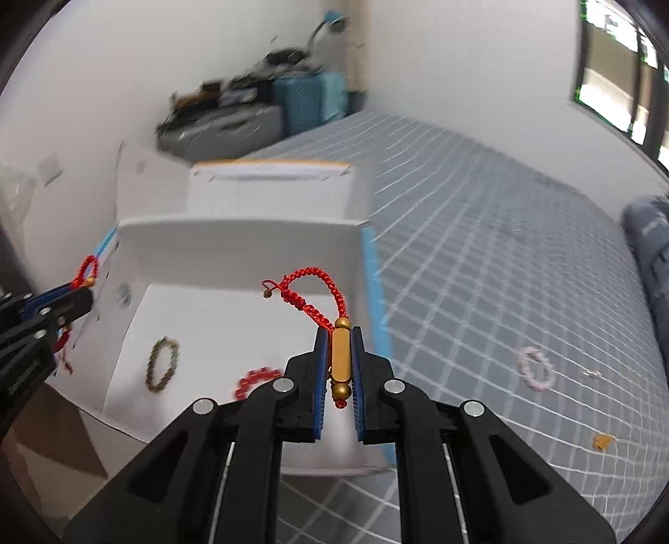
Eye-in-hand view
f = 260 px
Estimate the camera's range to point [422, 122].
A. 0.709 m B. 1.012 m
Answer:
B. 1.012 m
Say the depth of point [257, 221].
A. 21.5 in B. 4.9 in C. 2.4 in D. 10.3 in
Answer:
D. 10.3 in
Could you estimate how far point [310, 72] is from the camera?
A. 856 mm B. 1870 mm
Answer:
A. 856 mm
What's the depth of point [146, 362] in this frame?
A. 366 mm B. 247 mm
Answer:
B. 247 mm
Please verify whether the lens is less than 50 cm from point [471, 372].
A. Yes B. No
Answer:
A. Yes
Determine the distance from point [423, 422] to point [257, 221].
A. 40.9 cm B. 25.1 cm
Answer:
B. 25.1 cm
